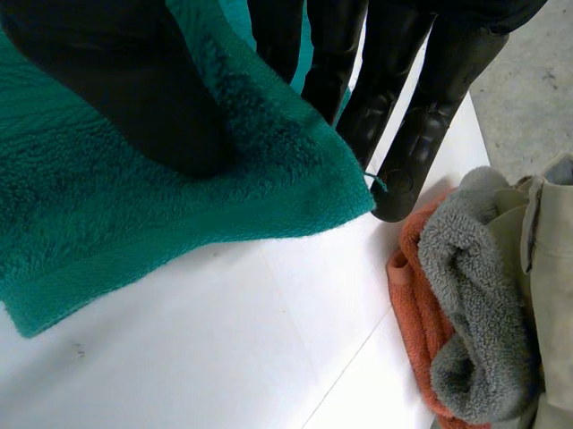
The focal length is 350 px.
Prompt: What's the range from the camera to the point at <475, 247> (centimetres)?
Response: 22.4

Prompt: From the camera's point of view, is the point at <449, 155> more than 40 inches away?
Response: no

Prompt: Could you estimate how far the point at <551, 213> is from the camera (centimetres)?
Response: 18.5

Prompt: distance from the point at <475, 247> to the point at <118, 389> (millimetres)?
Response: 213

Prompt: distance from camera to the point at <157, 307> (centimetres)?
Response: 16.4

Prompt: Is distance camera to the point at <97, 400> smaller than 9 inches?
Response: yes

